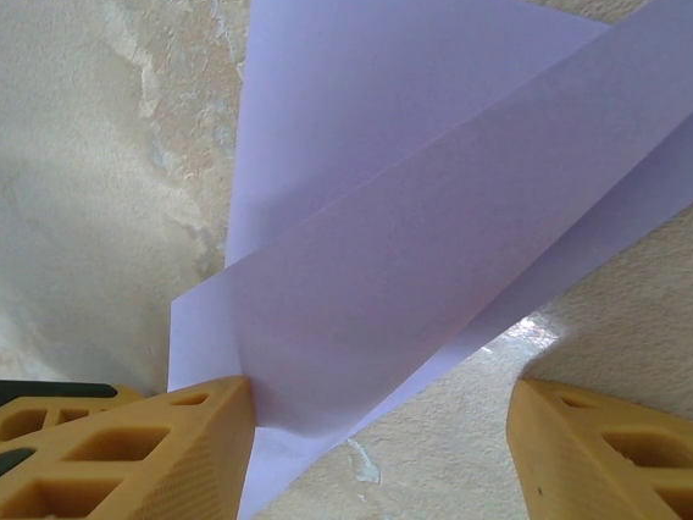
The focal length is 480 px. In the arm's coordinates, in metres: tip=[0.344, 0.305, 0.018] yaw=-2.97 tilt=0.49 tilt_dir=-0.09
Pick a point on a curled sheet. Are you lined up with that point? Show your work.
Curled sheet: at (455, 147)
Going straight down, the gripper lands at: (392, 391)
Gap right in the image ≈ 0.010 m
Gap up in the image ≈ 0.050 m
Image right, in the arm's axes = (cos(yaw), sin(yaw)) = (cos(-2.97), sin(-2.97)) = (-0.985, -0.171)
Image up, in the arm's axes = (-sin(yaw), cos(yaw)) = (0.171, -0.985)
Move = gap right × image right + gap up × image up = 0.010 × (-0.985, -0.171) + 0.050 × (0.171, -0.985) = (-0.001, -0.051) m
Target = tip + move = (0.344, 0.305) + (-0.001, -0.051) = (0.343, 0.254) m
Length of the move = √((-0.001)² + (-0.051)²) = 0.051 m
Lined up (within 0.02 m)? 0.051 ≥ 0.02, so no
